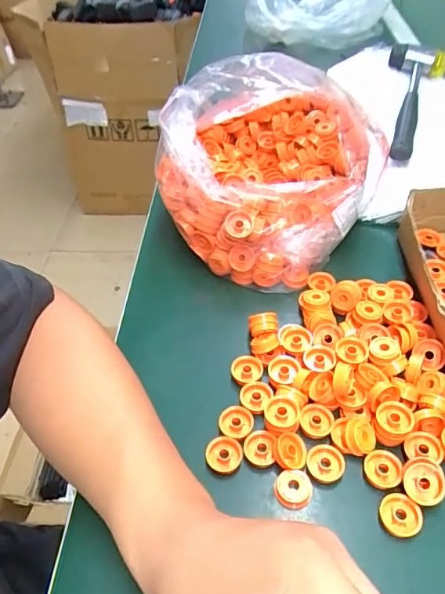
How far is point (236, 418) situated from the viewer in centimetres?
35.1

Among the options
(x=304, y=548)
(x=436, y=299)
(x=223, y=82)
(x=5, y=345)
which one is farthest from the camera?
(x=223, y=82)

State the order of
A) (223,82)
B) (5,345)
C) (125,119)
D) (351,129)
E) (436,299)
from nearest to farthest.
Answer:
(5,345) → (436,299) → (223,82) → (351,129) → (125,119)

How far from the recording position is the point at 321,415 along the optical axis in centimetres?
34.8

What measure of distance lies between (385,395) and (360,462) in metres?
0.051

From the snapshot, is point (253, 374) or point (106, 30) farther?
point (106, 30)

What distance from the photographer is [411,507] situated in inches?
11.82

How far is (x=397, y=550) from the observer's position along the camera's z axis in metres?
0.304

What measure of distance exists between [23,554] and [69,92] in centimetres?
159.6

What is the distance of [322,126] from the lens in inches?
20.41

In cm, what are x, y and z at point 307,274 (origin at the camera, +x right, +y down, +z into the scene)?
(8.4, -2.2, 45.2)

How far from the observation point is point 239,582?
19.3 centimetres

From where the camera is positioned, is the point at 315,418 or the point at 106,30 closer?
the point at 315,418

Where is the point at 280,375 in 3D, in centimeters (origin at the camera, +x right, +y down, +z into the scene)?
(4.6, 6.3, 36.8)

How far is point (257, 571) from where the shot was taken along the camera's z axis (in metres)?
0.191

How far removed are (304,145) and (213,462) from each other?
358mm

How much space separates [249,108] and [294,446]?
0.383 metres

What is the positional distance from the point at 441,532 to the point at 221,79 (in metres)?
0.397

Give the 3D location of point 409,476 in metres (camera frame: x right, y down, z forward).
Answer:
(0.126, 0.120, 0.308)

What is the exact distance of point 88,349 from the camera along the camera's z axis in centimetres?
34.7

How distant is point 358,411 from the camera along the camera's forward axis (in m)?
0.347

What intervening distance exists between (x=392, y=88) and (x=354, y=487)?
0.583 metres

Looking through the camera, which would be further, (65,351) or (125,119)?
(125,119)
